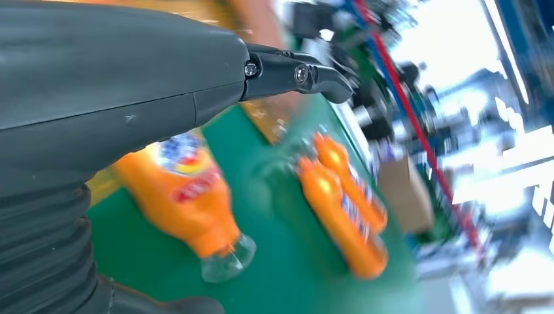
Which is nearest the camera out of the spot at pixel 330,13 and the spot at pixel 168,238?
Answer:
spot at pixel 168,238
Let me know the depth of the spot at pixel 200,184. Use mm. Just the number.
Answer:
254
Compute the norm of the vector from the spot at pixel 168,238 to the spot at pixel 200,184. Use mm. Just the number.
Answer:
81
